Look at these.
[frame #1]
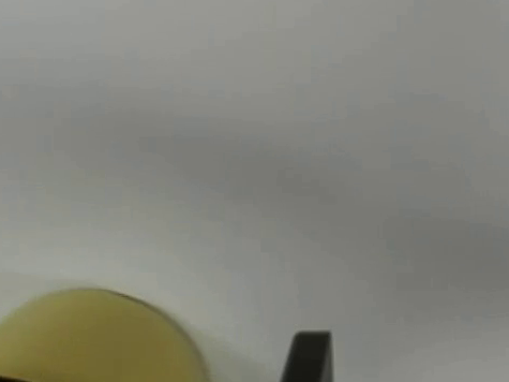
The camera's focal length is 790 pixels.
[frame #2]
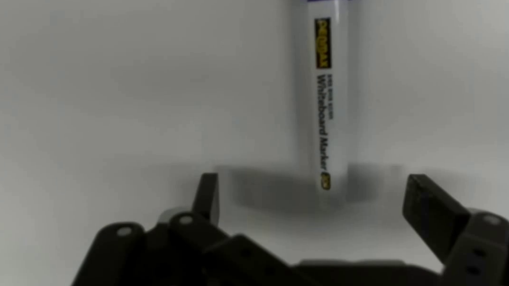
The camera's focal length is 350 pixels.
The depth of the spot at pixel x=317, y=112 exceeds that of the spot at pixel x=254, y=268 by 0.065m.
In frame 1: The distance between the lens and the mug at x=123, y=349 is 0.264m.
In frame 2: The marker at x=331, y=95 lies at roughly 0.145m from the camera.
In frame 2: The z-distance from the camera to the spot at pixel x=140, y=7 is 0.144m.
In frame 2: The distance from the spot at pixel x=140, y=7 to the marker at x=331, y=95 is 0.087m.
